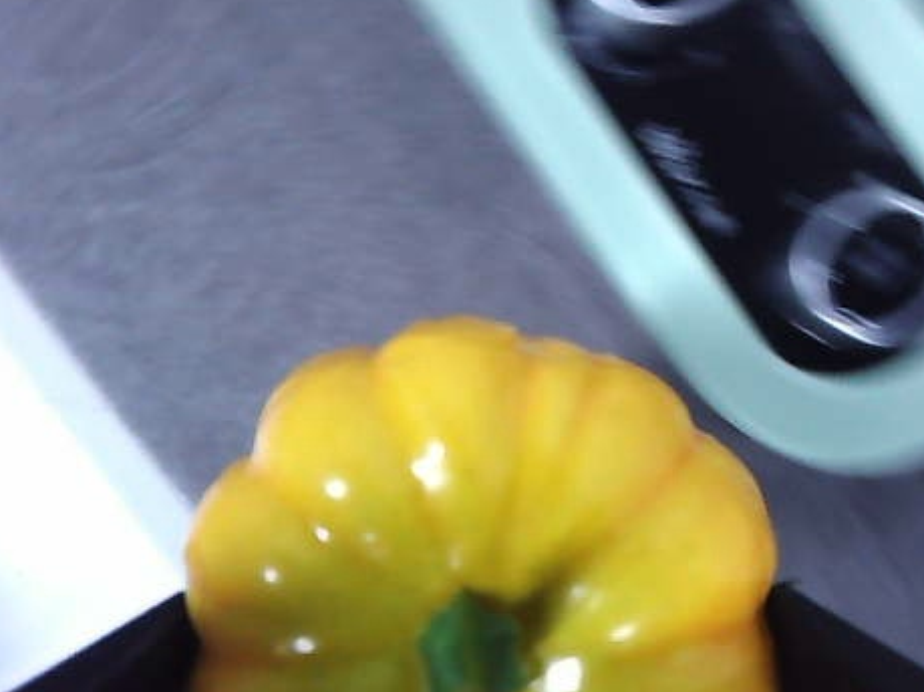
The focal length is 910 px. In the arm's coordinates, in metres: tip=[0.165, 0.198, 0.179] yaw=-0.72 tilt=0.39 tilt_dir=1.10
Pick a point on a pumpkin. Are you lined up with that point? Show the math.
Pumpkin: at (486, 596)
Spot straight below the gripper: (486, 619)
Offset right in the image ≈ 0.002 m
Offset up in the image ≈ 0.008 m
Image right, in the arm's axes = (cos(yaw), sin(yaw)) = (cos(-0.72), sin(-0.72)) = (0.752, -0.659)
Image up, in the arm's axes = (-sin(yaw), cos(yaw)) = (0.659, 0.752)
Move = offset right * image right + offset up * image up = 0.002 * (0.752, -0.659) + 0.008 * (0.659, 0.752) = (0.007, 0.005) m
New position = tip + move = (0.165, 0.198) + (0.007, 0.005) = (0.172, 0.203) m
Distance to move = sqrt(0.007^2 + 0.005^2) = 0.009 m
Lined up (within 0.02 m)? 0.009 < 0.02, so yes
